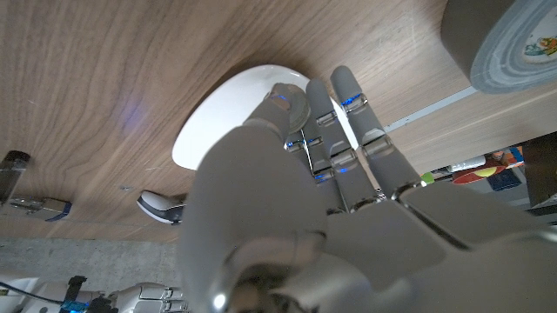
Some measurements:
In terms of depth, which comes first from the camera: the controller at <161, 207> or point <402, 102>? point <402, 102>
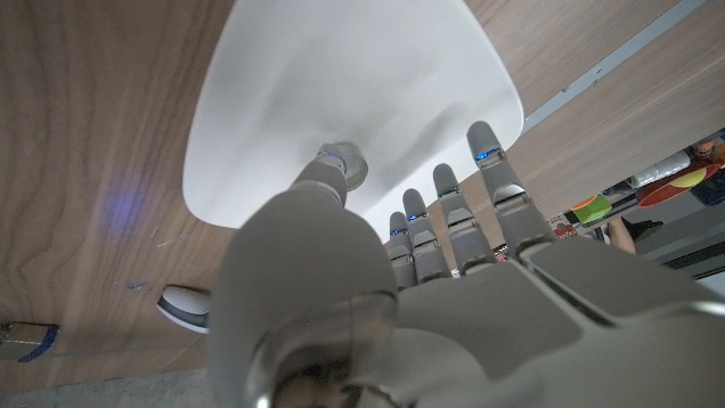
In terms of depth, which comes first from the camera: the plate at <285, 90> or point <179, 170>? plate at <285, 90>
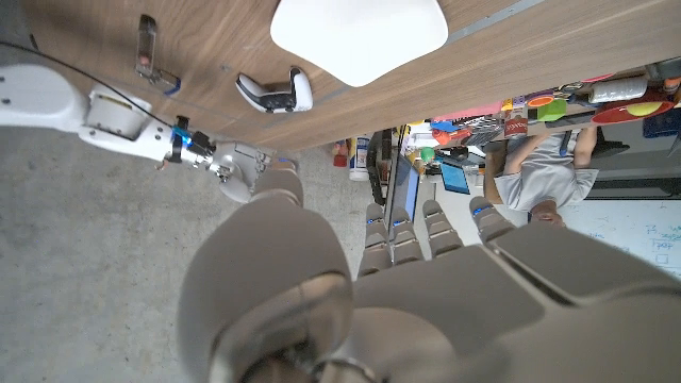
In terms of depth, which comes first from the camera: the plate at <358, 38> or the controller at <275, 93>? plate
